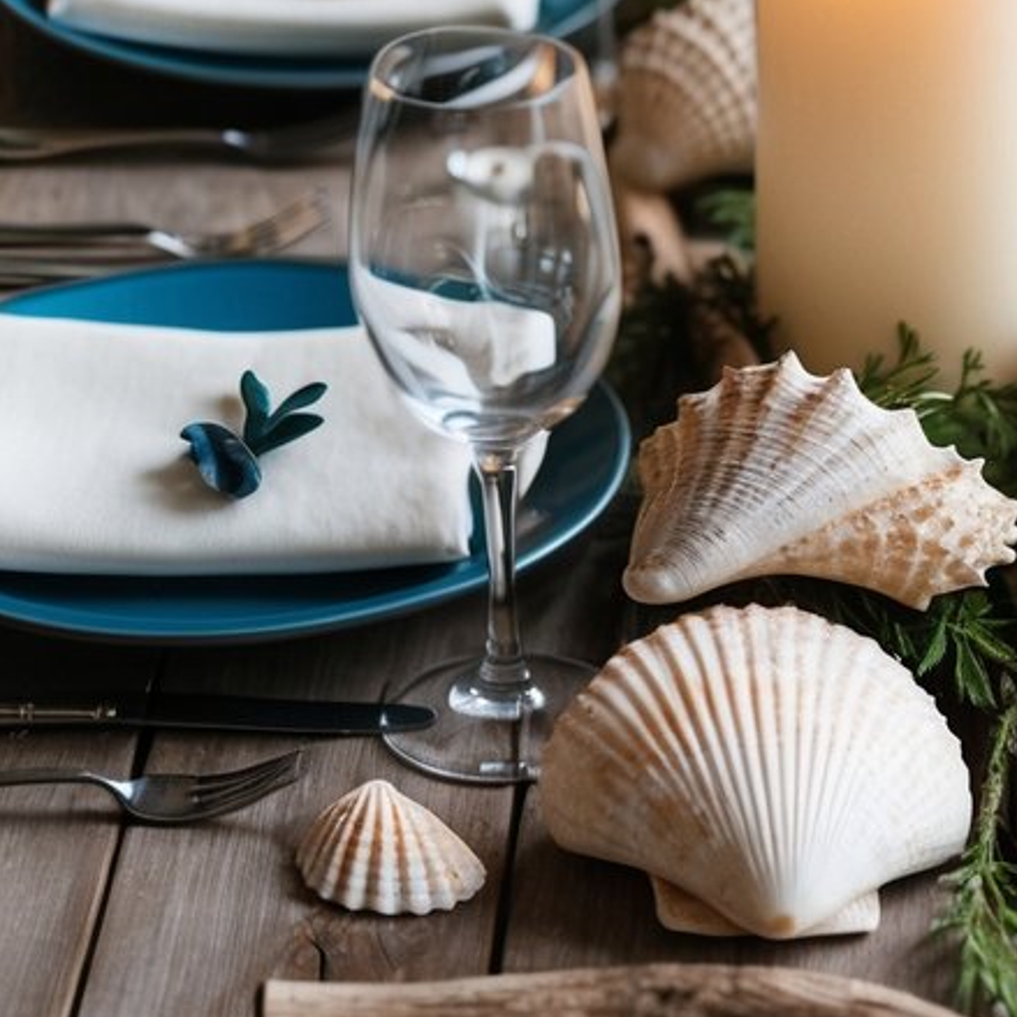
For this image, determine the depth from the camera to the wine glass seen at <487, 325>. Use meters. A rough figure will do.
1.48 meters.
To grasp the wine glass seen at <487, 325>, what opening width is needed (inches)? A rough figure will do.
3 inches.
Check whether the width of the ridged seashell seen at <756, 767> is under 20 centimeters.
Yes.
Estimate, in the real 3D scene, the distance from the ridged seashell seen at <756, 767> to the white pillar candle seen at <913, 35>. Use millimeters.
270 millimeters.
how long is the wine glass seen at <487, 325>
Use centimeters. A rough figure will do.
22 centimeters.
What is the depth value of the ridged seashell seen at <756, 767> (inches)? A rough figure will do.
57 inches.
